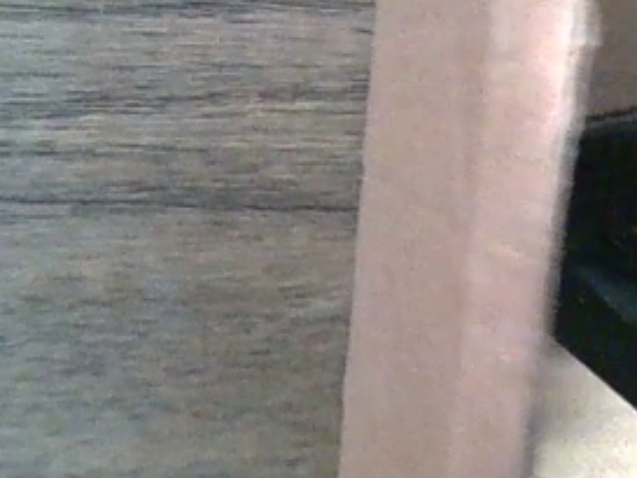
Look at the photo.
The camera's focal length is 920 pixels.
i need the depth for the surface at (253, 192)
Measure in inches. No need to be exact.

Roughly 5 in.

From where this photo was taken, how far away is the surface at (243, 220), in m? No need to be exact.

Maybe 0.11 m.

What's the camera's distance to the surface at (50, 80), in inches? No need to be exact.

Roughly 4 in from the viewpoint.

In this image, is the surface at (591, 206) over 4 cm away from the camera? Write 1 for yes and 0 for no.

1

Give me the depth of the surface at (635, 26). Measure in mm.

115 mm or so.

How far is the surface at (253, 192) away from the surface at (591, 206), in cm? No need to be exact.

Around 4 cm.

